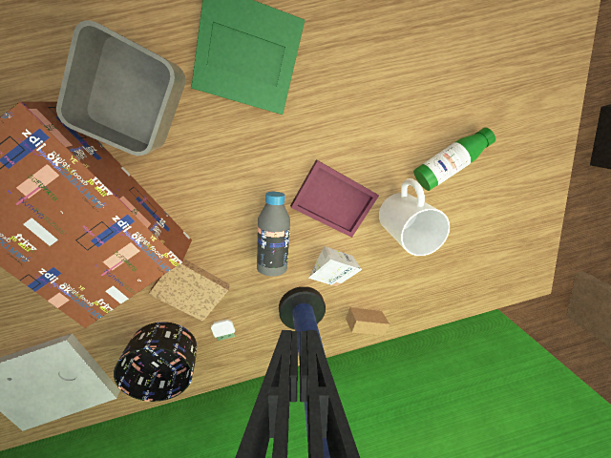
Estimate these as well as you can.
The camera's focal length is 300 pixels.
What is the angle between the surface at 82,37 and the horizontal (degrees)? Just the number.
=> 89
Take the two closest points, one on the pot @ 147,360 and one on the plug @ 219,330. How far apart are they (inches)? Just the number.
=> 1.4
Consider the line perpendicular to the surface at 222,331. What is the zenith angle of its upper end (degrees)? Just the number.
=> 4
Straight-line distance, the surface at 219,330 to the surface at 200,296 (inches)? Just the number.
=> 3.6
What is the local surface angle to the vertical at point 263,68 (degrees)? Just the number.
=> 90
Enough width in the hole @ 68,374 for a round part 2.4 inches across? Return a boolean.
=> False
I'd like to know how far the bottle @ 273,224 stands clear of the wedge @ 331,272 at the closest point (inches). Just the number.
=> 2.2
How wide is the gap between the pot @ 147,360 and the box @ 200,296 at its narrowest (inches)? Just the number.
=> 1.7
